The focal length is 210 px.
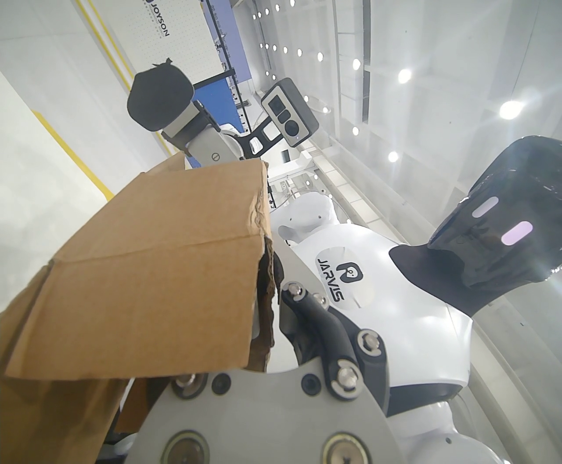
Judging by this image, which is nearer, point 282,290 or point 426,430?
point 282,290

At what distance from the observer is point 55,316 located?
0.217ft

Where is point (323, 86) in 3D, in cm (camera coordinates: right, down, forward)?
(163.4, -440.2, 605.5)

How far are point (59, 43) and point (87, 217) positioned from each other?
1905mm

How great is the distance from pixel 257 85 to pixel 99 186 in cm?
754.9

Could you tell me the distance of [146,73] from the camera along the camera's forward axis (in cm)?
16.1

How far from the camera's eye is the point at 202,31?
2.024m

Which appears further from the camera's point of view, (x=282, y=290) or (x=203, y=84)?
(x=203, y=84)

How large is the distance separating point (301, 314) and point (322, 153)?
326.49 inches

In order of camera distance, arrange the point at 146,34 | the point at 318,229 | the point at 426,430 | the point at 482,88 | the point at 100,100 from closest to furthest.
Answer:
the point at 426,430 → the point at 318,229 → the point at 100,100 → the point at 146,34 → the point at 482,88

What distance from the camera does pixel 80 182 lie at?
530mm

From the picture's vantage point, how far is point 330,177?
23.376 ft

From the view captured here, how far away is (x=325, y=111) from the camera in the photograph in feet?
21.275

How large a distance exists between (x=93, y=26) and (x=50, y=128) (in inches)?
62.81

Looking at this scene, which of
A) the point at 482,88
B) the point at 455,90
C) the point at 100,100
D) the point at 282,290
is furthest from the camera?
the point at 455,90

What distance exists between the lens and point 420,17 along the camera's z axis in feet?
10.968

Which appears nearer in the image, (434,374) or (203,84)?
(434,374)

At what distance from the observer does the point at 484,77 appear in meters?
3.006

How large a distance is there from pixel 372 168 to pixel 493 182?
640.8 centimetres

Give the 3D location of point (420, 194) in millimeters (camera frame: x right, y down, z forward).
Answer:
(3524, -954, 4749)

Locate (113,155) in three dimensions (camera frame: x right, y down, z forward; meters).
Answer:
(-1.268, -0.653, 1.662)

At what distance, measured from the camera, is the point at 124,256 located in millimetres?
79

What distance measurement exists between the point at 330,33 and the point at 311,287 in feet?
23.300
